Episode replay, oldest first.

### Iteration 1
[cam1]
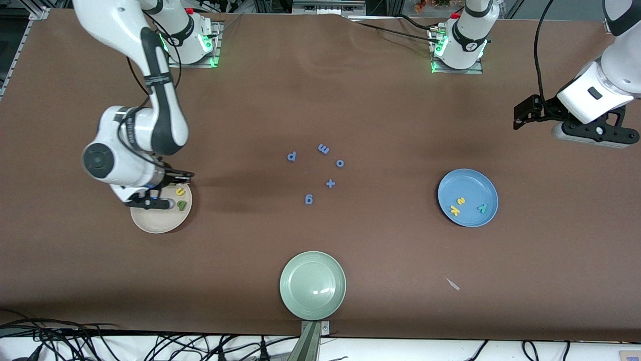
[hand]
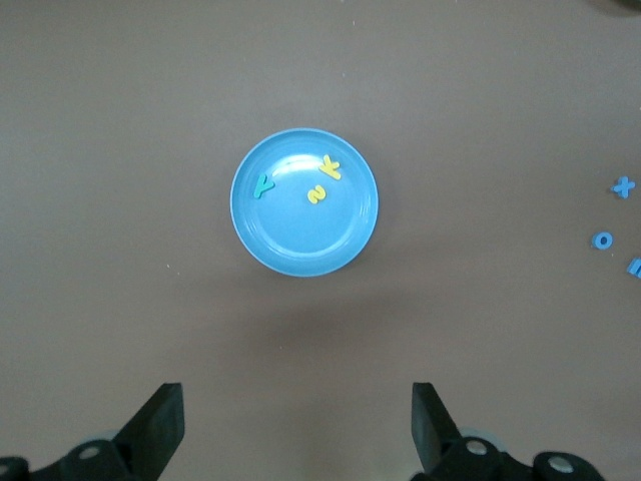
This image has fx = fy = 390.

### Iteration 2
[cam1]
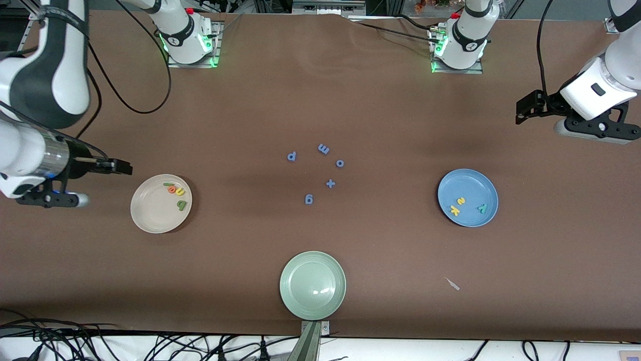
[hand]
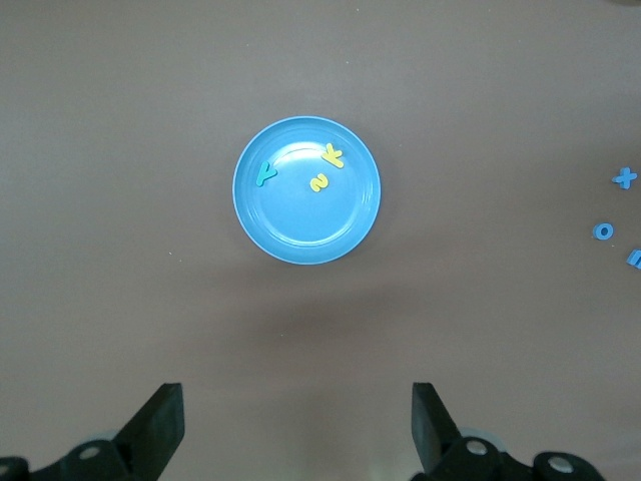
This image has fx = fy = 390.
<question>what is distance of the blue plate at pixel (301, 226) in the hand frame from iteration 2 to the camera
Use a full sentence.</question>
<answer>Seen from the camera, the blue plate at pixel (301, 226) in the hand frame from iteration 2 lies at a depth of 54.7 cm.</answer>
